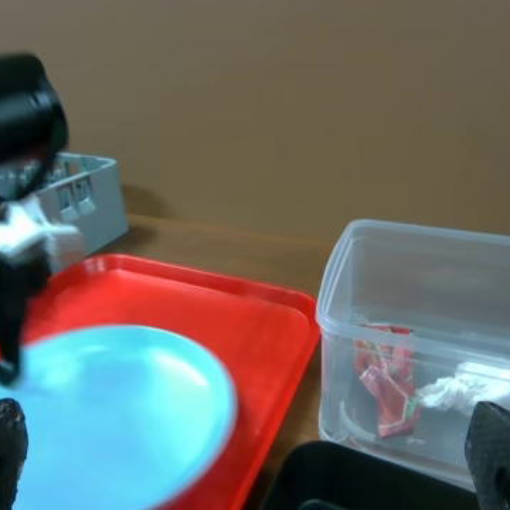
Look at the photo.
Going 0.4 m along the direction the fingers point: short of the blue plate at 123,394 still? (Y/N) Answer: N.
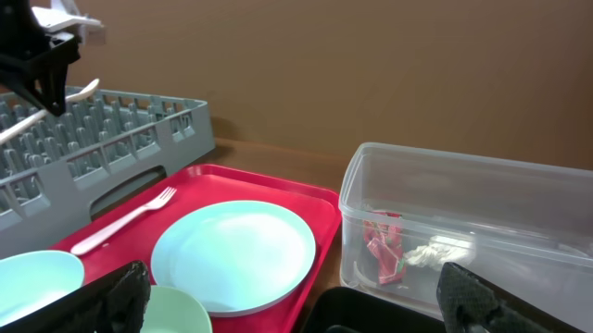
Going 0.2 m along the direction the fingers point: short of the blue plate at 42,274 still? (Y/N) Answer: N.
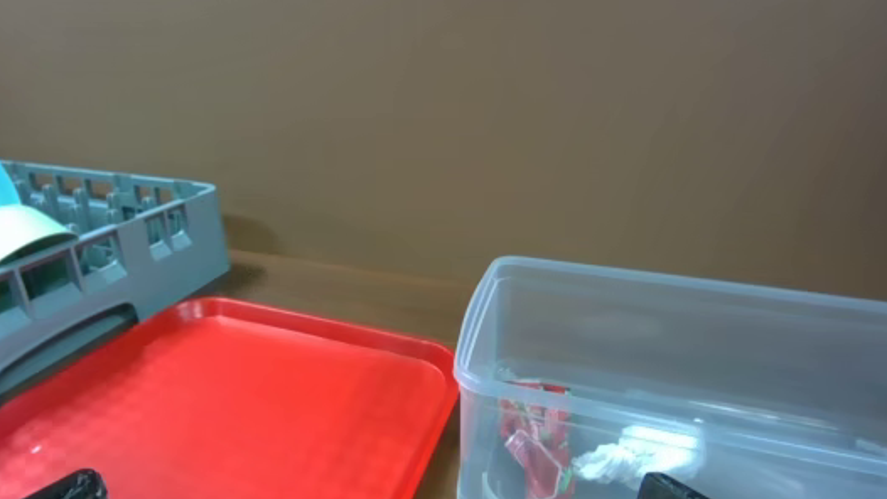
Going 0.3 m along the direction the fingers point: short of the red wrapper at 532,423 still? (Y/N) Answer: N.
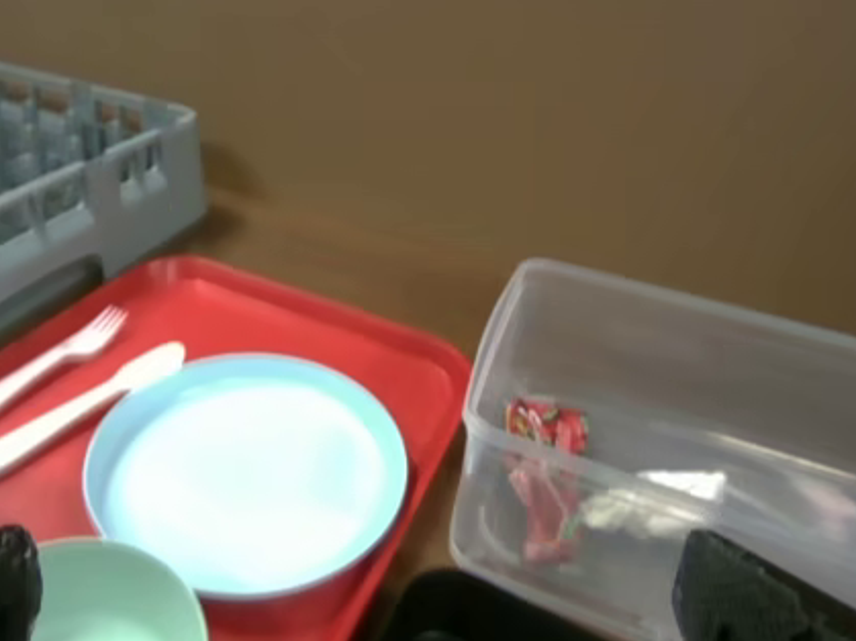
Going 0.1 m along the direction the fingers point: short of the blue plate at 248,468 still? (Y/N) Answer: Y.
